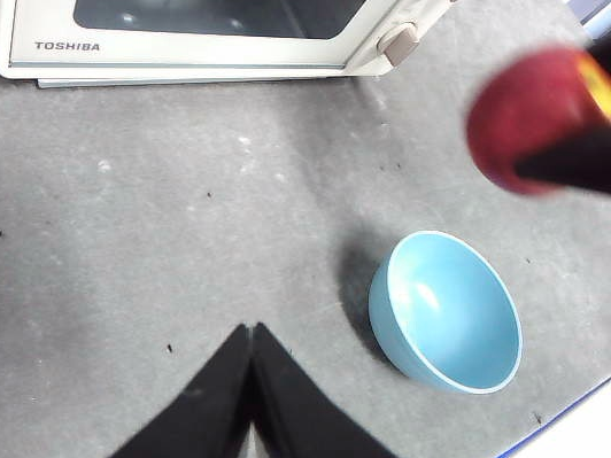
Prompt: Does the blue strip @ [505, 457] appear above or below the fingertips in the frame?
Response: below

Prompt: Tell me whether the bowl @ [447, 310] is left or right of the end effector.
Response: right

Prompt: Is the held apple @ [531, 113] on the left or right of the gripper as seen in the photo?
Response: right

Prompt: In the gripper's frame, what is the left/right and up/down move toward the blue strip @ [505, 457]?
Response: 19.5 cm to the right and 24.9 cm down

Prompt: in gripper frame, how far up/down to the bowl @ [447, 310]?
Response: 15.6 cm down

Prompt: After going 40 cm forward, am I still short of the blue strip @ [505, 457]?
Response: no

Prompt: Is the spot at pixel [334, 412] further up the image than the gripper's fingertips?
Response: no

